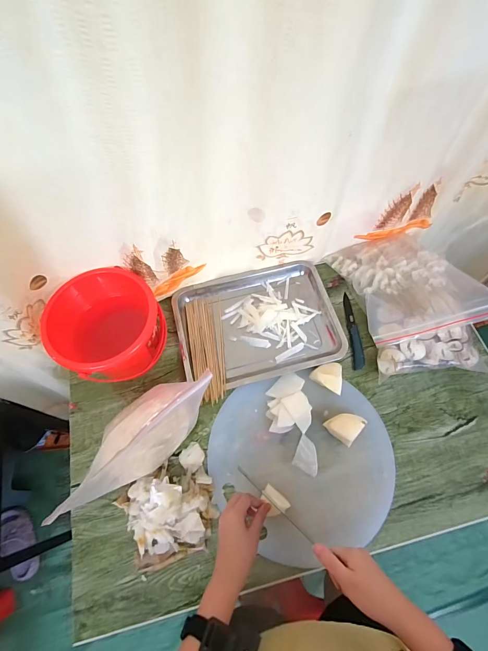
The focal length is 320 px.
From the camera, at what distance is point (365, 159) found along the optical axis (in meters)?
0.55

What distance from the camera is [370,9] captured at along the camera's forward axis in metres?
0.34

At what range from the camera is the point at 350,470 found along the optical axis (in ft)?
2.00

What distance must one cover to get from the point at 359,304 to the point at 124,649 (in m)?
1.36

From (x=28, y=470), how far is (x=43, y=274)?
1.05 m

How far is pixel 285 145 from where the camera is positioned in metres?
0.47

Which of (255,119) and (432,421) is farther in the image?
(432,421)

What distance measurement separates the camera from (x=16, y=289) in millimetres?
539

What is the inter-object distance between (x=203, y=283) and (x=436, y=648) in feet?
2.27

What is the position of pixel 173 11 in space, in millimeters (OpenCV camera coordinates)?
(-66, -294, 298)

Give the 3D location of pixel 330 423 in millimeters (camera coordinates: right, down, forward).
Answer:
(166, 189, 615)

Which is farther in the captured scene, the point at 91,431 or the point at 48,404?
the point at 48,404

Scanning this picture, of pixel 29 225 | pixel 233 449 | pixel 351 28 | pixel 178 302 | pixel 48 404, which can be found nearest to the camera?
pixel 351 28

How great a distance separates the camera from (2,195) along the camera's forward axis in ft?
1.38

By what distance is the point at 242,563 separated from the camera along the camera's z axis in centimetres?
44.7

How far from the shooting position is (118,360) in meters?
0.57

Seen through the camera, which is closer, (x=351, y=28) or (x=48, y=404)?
(x=351, y=28)

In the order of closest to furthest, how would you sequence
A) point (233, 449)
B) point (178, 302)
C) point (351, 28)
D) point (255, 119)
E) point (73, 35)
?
point (73, 35) < point (351, 28) < point (255, 119) < point (233, 449) < point (178, 302)

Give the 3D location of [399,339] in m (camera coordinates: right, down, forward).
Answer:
(0.310, 0.029, 0.637)

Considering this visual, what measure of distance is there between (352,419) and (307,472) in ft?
0.44

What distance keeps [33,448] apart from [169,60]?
4.710 ft

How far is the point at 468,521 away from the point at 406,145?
678mm

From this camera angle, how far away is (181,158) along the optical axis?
44.0 centimetres
